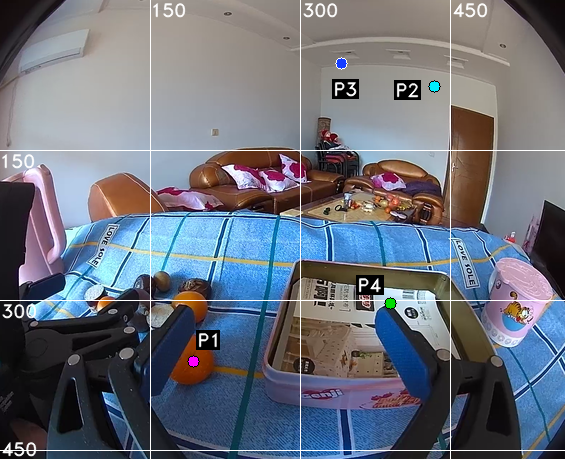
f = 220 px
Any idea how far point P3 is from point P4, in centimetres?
476

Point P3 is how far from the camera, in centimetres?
335

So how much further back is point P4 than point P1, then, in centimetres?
9

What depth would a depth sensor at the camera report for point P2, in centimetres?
261

